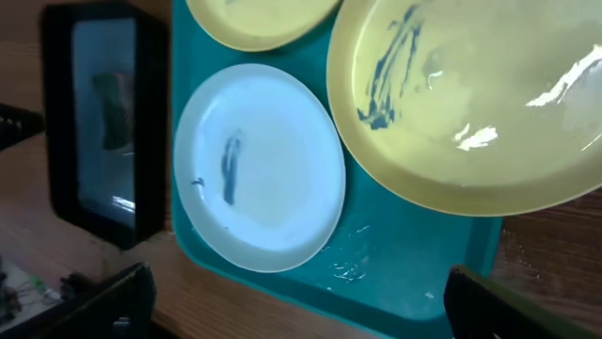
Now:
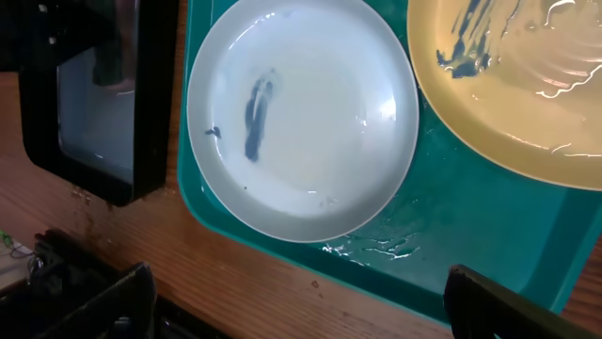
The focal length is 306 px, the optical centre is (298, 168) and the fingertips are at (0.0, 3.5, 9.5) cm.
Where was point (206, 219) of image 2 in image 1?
[197, 257]
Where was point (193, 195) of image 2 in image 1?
[185, 236]
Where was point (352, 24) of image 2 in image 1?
[293, 93]
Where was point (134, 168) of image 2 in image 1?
[136, 213]
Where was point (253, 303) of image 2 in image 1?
[242, 331]
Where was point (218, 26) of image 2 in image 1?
[195, 97]
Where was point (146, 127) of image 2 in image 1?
[143, 181]
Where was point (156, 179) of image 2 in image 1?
[156, 223]
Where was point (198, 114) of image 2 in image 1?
[185, 168]
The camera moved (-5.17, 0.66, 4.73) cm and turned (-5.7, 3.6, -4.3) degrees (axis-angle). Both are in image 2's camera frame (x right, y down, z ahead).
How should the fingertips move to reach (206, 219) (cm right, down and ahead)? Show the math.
Same point in image 1: (197, 257)
Lens distortion: small
Corrected for the turn = (197, 257) rotated by (5.7, -3.6, 4.3) degrees = (172, 218)
Parallax in x = 172 − 206 = -34 px
Pixels from centre = 172 − 298 = -126 px
Depth = (focal length × move right − pixels from centre × move ahead) / parallax = (306 × (-5.17) − (-126) × 4.73) / (-34) = (-1582.02 − (-595.98)) / (-34) = -986.04 / (-34) = 29.0 cm
Right of the camera = (x − centre x) × depth / focal length = (206 − 298) × 29.0 / 306 = -8.7 cm
Down from the camera = (y − centre y) × depth / focal length = (219 − 168) × 29.0 / 306 = 4.8 cm
Offset = (right, down, depth) − fingertips = (-8.7, 4.8, 29.0) − (0.0, 3.5, 9.5) = (-8.7, 1.3, 19.5) cm
If I closed now, would that point be between the fingertips? no
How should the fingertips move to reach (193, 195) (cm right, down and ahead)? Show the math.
Same point in image 1: (185, 236)
Lens distortion: small
Corrected for the turn = (185, 236) rotated by (5.7, -3.6, 4.3) degrees = (161, 197)
Parallax in x = 161 − 193 = -32 px
Pixels from centre = 161 − 298 = -137 px
Depth = (focal length × move right − pixels from centre × move ahead) / parallax = (306 × (-5.17) − (-137) × 4.73) / (-32) = (-1582.02 − (-648.01)) / (-32) = -934.01 / (-32) = 29.2 cm
Right of the camera = (x − centre x) × depth / focal length = (193 − 298) × 29.2 / 306 = -10.0 cm
Down from the camera = (y − centre y) × depth / focal length = (195 − 168) × 29.2 / 306 = 2.6 cm
Offset = (right, down, depth) − fingertips = (-10.0, 2.6, 29.2) − (0.0, 3.5, 9.5) = (-10.0, -0.9, 19.7) cm
If I closed now, would that point be between the fingertips? no
